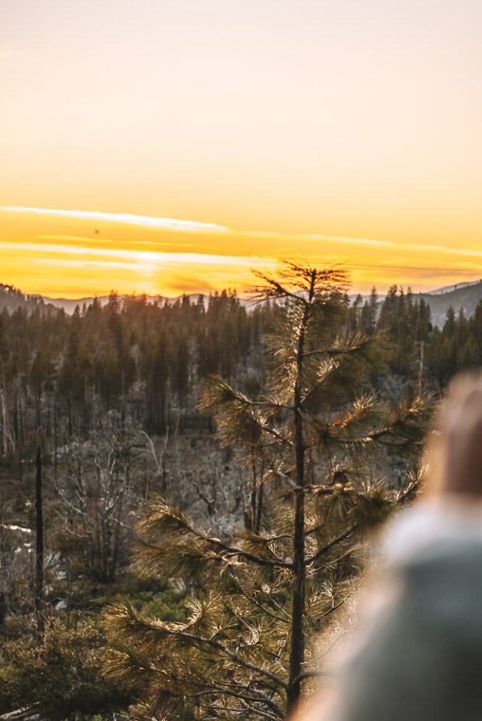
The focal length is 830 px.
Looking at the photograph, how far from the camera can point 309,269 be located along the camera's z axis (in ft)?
24.7

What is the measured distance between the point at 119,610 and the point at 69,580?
3248 centimetres

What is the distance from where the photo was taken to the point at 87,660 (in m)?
23.6

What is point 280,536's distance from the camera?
802cm

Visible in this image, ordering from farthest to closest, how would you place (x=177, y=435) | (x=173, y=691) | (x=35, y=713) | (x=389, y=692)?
1. (x=177, y=435)
2. (x=35, y=713)
3. (x=173, y=691)
4. (x=389, y=692)

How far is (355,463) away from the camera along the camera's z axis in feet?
24.5

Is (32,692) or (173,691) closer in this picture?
(173,691)

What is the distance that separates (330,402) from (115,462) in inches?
2068

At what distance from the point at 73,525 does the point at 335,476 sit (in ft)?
133

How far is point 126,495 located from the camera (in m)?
52.0

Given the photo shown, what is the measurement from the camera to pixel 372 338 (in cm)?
760

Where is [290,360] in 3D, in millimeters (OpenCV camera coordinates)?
(467, 7, 7684)

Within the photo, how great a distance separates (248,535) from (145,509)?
1044 millimetres

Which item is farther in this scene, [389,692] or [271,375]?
[271,375]

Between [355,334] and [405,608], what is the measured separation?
739cm

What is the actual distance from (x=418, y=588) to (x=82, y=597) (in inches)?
1443

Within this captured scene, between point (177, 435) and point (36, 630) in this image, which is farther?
point (177, 435)

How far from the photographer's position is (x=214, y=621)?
812 cm

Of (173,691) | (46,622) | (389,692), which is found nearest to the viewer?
(389,692)

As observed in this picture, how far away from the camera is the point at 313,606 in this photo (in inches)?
322

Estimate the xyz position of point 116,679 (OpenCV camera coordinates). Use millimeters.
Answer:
(-1095, 2834, 7349)

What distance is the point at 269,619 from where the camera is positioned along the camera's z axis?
8425 millimetres

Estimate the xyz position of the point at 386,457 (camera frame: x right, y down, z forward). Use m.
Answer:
(1.39, 0.92, 7.77)
